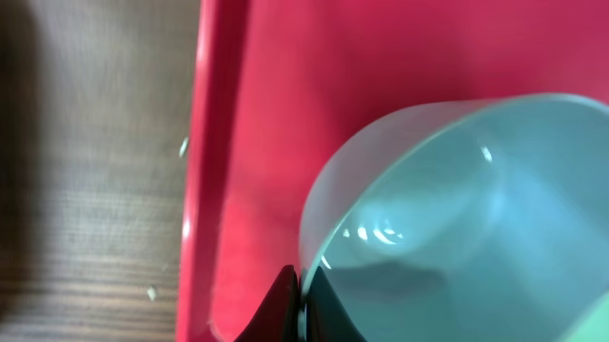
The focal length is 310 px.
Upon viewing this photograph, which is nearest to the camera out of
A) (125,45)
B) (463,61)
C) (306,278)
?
(306,278)

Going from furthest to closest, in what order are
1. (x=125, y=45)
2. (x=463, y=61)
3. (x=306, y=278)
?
(x=463, y=61) > (x=125, y=45) > (x=306, y=278)

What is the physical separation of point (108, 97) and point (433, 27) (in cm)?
13.5

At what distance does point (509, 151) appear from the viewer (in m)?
0.122

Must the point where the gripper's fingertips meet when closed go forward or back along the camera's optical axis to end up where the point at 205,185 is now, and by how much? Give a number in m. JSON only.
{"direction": "forward", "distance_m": 0.032}

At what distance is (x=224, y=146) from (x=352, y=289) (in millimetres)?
86

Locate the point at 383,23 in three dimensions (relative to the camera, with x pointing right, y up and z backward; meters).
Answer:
(0.032, 0.061, -0.126)

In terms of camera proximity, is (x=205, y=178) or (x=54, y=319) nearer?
(x=205, y=178)

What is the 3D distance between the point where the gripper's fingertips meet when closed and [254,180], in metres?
0.059

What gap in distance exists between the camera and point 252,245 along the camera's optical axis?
15.3cm

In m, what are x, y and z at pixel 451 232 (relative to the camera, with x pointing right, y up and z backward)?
(0.069, -0.029, -0.146)

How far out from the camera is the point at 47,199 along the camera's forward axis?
12.9cm

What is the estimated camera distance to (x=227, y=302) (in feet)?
0.536

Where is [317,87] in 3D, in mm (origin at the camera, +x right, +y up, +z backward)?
(5, 36, -131)

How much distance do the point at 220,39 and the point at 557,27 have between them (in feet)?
0.491

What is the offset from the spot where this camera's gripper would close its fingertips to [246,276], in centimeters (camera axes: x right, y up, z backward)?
(-2.9, -2.1, -6.4)

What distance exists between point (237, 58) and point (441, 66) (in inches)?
3.50

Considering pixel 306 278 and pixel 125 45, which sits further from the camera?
pixel 125 45

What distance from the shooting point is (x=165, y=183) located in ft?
0.441

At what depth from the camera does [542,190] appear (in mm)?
121

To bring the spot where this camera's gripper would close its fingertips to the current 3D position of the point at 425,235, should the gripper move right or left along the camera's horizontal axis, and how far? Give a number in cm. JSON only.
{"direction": "right", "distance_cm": 5.9}

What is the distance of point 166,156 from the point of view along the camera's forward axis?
0.130m

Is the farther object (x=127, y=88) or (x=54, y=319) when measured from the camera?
(x=54, y=319)

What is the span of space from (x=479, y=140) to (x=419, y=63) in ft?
0.137

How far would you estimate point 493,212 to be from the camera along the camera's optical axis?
5.44 inches

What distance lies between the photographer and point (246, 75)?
0.408 ft
